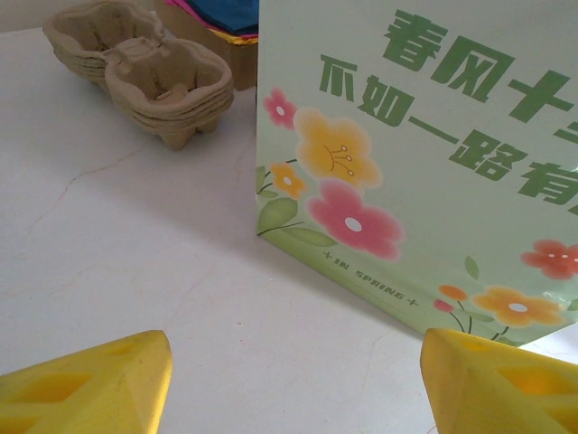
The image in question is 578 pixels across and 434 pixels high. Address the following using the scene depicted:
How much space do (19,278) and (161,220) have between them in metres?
0.116

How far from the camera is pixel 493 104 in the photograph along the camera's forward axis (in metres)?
0.127

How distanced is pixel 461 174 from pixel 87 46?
1.386 feet

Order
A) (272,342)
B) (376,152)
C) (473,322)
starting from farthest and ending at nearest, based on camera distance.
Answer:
1. (272,342)
2. (473,322)
3. (376,152)

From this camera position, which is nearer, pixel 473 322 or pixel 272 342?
pixel 473 322

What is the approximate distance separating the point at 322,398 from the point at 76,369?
0.215 metres

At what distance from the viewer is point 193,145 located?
1.247 feet

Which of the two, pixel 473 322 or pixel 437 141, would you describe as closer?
pixel 437 141

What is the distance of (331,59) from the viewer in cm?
15.0

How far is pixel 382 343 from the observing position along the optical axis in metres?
0.278

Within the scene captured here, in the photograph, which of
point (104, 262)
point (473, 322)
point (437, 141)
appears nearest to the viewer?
point (437, 141)

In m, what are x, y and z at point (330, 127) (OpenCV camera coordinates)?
(0.021, -0.045, 0.178)

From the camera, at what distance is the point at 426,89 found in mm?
136

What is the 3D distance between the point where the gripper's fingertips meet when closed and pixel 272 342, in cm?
18.7

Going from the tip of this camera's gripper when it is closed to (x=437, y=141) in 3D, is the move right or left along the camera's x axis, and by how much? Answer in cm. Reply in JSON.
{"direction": "right", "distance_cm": 6.1}

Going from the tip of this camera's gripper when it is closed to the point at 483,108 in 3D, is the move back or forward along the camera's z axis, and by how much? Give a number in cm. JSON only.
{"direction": "forward", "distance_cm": 3.6}

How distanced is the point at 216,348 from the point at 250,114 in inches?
10.51

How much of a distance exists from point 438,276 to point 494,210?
70mm

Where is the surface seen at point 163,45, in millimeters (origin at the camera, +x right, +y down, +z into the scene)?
(-132, -179, 370)

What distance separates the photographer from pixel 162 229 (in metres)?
0.317

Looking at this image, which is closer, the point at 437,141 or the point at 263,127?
the point at 437,141

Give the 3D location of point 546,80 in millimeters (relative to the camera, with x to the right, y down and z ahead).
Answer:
(82, -44, 113)

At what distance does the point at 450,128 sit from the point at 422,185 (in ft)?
0.118

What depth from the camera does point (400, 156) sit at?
16.7 centimetres

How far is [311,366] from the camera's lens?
0.861 ft

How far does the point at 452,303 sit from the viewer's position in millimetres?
229

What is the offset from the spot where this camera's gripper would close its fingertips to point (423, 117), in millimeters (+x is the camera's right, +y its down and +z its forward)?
(54, -76, 53)
